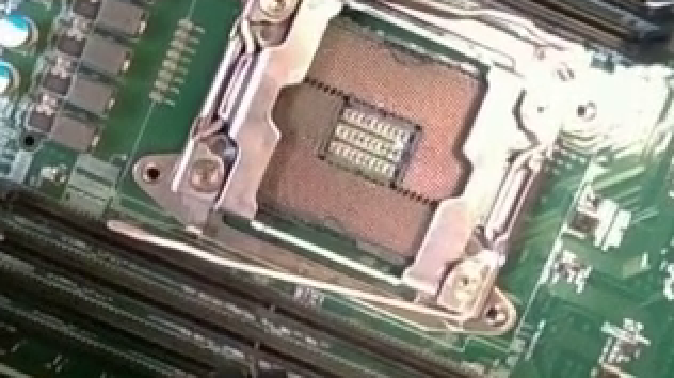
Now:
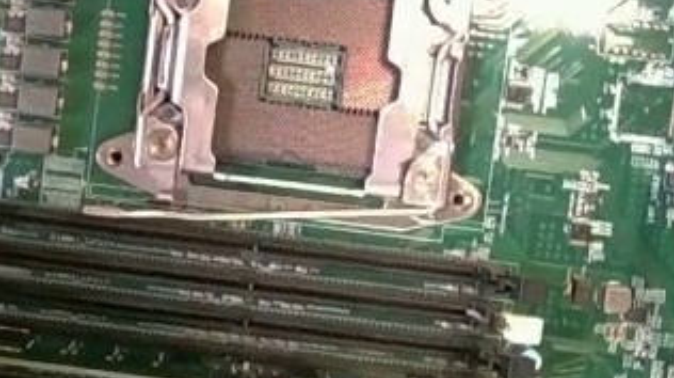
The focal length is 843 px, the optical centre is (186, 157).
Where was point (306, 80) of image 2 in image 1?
[371, 149]
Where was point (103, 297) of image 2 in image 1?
[101, 315]
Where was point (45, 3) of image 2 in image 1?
out of view
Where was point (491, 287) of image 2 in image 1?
out of view
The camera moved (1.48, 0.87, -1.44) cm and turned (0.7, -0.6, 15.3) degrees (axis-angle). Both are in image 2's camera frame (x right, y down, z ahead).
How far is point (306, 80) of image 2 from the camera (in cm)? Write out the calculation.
Match in image 1: (371, 149)
Lens distortion: small
Corrected for the turn = (371, 149) rotated by (-0.7, 0.6, -15.3) degrees = (373, 109)
Shift in x = 373 - 306 = 67 px
Pixels from centre = 373 - 186 = 187 px
Depth = (focal length * move right - pixels from centre * move ahead) / shift = (843 * 1.48 - 187 * (-1.44)) / 67 = (1247.64 - (-269.28)) / 67 = 1516.92 / 67 = 22.6 cm
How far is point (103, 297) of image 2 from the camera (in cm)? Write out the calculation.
Match in image 1: (101, 315)
Lens distortion: small
Corrected for the turn = (101, 315) rotated by (-0.7, 0.6, -15.3) degrees = (156, 341)
Shift in x = 156 - 103 = 53 px
Pixels from centre = 156 - 186 = -30 px
Depth = (focal length * move right - pixels from centre * move ahead) / shift = (843 * 1.48 - (-30) * (-1.44)) / 53 = (1247.64 - 43.2) / 53 = 1204.44 / 53 = 22.7 cm
